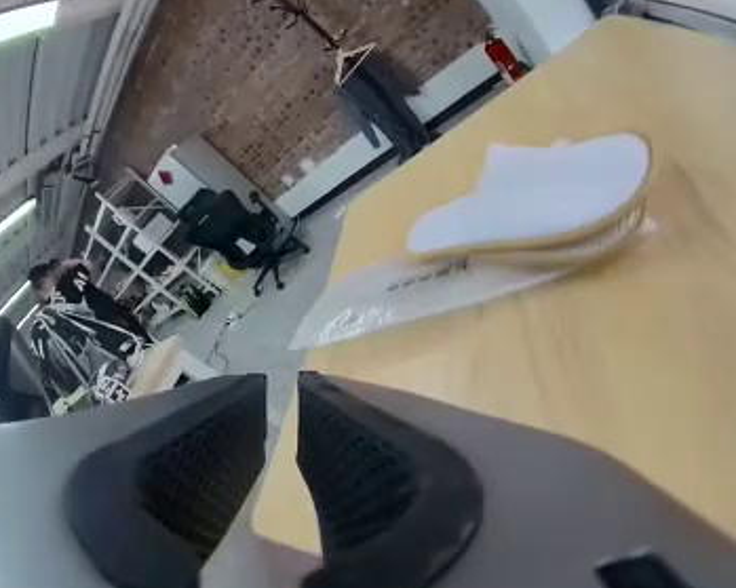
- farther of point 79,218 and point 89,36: point 79,218
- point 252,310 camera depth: 279 centimetres
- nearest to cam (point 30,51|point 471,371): point 471,371
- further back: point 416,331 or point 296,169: point 296,169
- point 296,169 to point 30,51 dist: 272 centimetres
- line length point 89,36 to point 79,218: 356 centimetres
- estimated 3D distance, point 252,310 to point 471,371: 276 centimetres
